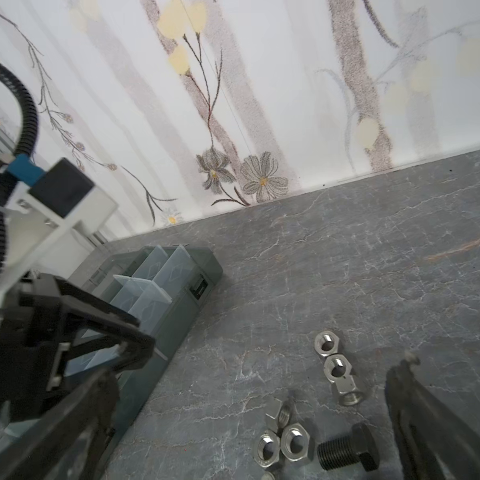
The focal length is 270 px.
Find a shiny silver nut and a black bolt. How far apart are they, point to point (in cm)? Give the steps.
Shiny silver nut: at (298, 447), depth: about 22.5 cm
Black bolt: at (351, 449), depth: about 19.6 cm
Offset across the image: about 3.9 cm
Depth offset = 22.5 - 19.6 = 2.9 cm
Distance = sqrt(offset across the image^2 + depth offset^2) = sqrt(3.9^2 + 2.9^2) = 4.9 cm
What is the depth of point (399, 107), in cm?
39.6
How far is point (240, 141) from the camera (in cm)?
50.5
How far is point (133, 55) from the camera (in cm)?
46.4
